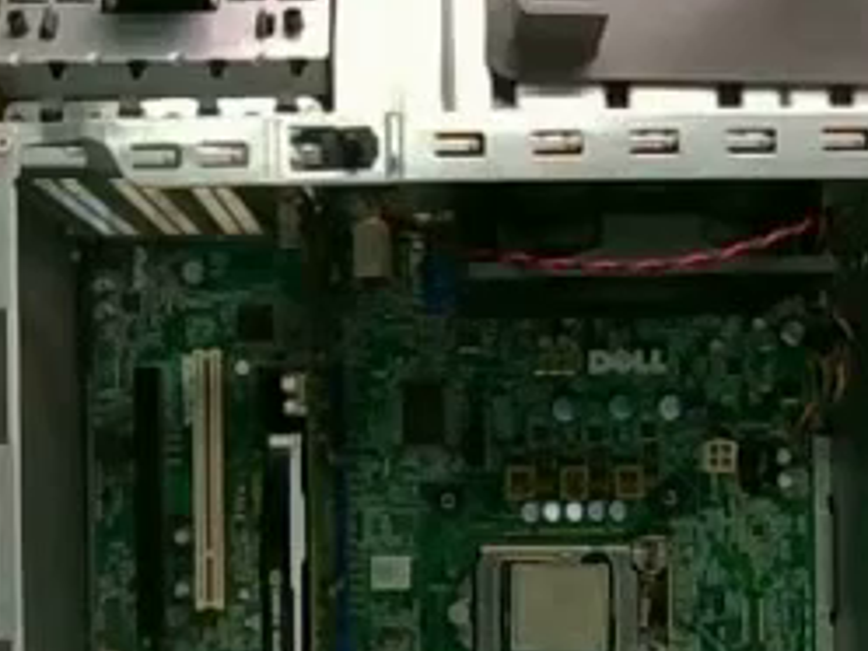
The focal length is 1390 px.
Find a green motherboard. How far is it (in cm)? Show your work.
Pixel: (393, 509)
Endpoints: (97, 554), (824, 578)
Apparent span = √((824 − 97)² + (578 − 554)²) = 727 px
True span ≈ 24.5 cm
Distance = focal length × true span / apparent span = 1390 × 24.5 / 727 = 46.8 cm
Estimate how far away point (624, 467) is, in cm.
46.1
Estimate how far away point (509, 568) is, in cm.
45.9
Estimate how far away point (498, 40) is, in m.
0.478
